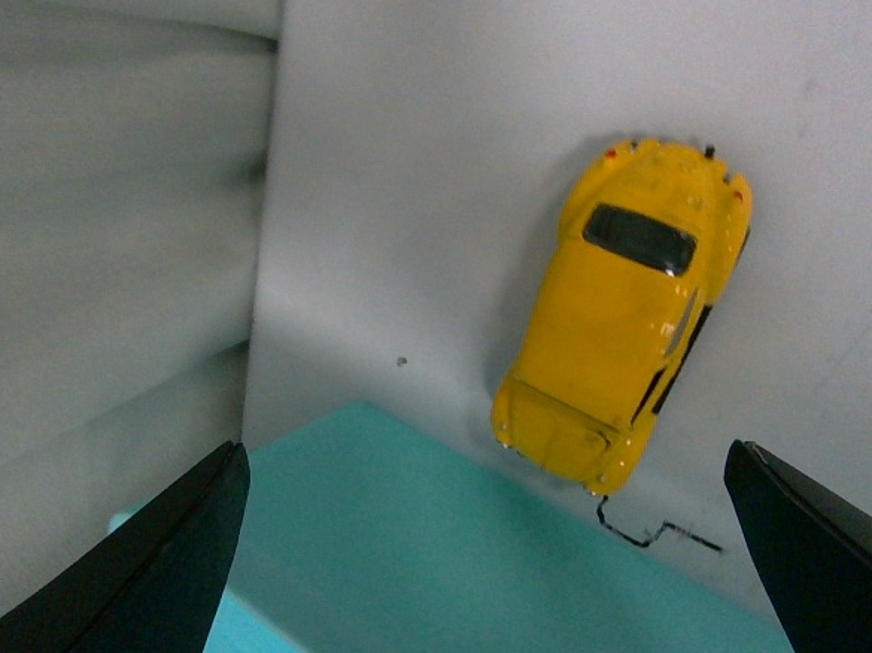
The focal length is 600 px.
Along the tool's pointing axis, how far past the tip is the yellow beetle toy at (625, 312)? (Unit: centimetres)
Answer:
around 4.8 centimetres
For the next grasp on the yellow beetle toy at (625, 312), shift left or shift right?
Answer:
right
